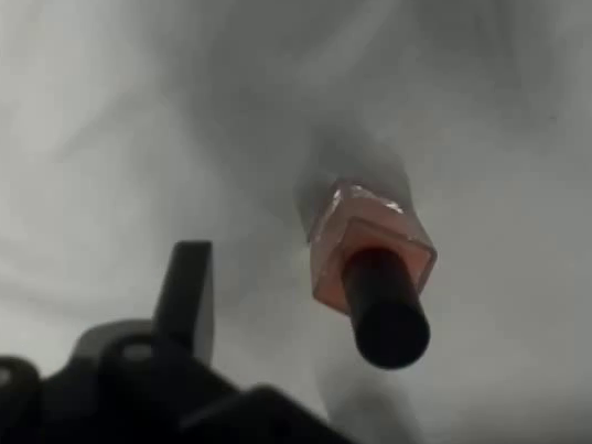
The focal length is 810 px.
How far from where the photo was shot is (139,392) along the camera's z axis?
108 mm

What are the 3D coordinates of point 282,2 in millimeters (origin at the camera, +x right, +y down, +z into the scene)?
(-4, -66, 239)

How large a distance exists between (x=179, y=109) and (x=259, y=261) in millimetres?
56

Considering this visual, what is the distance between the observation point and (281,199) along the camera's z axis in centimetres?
25.8

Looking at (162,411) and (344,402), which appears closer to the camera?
(162,411)

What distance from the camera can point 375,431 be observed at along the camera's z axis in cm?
28.4

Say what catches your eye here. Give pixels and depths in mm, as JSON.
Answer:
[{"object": "coral nail polish", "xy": [369, 252], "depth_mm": 213}]

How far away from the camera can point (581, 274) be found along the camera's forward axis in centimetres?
26.8

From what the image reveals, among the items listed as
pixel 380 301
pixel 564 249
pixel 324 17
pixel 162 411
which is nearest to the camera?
pixel 162 411

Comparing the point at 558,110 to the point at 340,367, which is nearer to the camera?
the point at 558,110

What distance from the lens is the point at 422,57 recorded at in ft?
0.804

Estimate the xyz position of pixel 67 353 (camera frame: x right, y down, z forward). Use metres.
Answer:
(-0.076, 0.043, 0.273)

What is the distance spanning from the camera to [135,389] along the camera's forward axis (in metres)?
0.108

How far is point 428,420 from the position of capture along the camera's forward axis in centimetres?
28.3

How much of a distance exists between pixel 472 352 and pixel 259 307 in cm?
7.3

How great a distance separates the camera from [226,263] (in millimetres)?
264

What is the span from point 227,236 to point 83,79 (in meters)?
0.067

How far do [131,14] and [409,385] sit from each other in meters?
0.152
